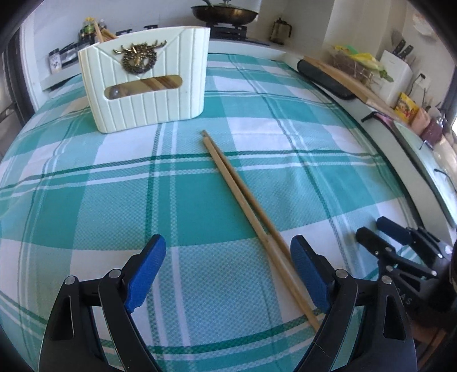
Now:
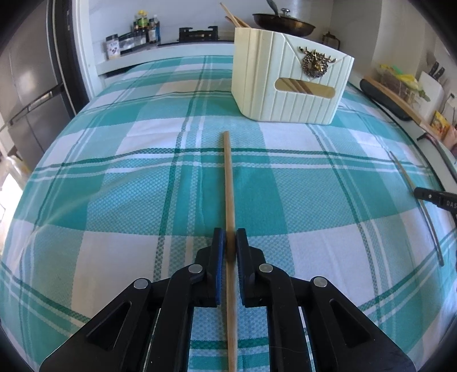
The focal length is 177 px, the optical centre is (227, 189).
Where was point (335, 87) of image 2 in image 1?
[179, 74]
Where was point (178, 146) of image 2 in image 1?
[43, 172]
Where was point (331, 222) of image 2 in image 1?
[112, 244]
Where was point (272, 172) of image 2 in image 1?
[84, 190]
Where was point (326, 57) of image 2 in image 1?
[151, 44]
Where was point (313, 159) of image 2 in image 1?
[131, 169]
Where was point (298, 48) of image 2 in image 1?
[113, 51]
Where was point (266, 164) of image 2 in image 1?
[84, 182]
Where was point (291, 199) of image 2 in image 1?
[85, 217]
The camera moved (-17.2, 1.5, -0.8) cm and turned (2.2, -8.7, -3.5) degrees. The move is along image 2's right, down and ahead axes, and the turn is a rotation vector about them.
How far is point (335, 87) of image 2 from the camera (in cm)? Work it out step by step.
Same point in image 1: (179, 74)
Lens distortion: too large to triangulate
Depth by eye ≈ 18.3 cm
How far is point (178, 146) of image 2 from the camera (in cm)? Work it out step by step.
Same point in image 1: (43, 172)
Lens distortion: too large to triangulate
Depth by eye ≈ 18.5 cm
